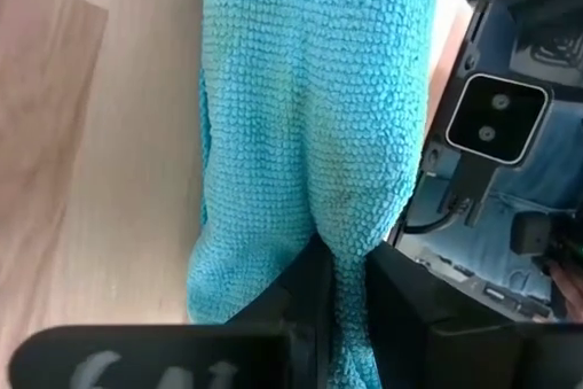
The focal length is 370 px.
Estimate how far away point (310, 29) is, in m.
0.084
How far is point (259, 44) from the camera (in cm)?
8.7
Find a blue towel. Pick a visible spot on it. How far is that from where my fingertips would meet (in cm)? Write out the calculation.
Where the fingertips would meet: pixel (343, 251), depth ≈ 11.0 cm
Blue towel: pixel (317, 39), depth ≈ 8.3 cm
Ahead = object depth − fingertip depth = 8.3 − 11.0 = -2.7 cm
Right of the fingertips ≈ -0.8 cm
Down from the fingertips ≈ -5.2 cm
Distance = √(ahead² + right² + down²) = √((-2.7)² + (-0.8)² + (-5.2)²) = 5.9 cm
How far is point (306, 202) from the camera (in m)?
0.095
